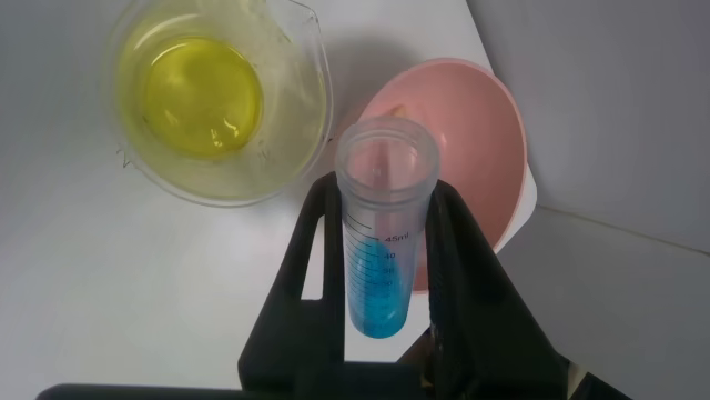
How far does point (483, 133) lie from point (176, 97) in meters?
0.208

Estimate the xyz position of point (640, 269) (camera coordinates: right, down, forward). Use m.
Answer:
(0.284, 0.064, 0.352)

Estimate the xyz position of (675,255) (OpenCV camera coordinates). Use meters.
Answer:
(0.284, 0.045, 0.314)

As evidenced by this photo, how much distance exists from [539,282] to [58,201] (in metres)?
0.544

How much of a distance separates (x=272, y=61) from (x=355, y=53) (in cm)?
6.1

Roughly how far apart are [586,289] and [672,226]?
16.0 centimetres

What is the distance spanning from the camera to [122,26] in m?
0.192

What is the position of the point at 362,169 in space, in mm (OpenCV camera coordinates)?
(3, -11, 113)

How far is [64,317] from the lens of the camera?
8.35 inches

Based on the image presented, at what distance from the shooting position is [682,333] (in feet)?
1.147

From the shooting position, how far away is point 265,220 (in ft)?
0.839

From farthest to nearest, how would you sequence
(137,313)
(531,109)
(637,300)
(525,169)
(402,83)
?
(637,300) → (531,109) → (525,169) → (137,313) → (402,83)

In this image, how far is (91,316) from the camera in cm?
21.9

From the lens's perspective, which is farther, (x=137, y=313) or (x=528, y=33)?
(x=528, y=33)

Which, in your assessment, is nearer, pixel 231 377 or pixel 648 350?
pixel 231 377

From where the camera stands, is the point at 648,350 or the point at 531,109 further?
the point at 648,350

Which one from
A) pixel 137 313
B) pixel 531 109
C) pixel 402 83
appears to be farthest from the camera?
pixel 531 109

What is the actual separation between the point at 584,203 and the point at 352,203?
340 millimetres

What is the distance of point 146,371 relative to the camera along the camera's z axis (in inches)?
9.55

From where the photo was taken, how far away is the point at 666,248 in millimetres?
318

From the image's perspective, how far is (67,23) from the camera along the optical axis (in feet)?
0.595

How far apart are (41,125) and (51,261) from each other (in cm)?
7.6

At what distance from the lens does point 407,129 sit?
11.8cm
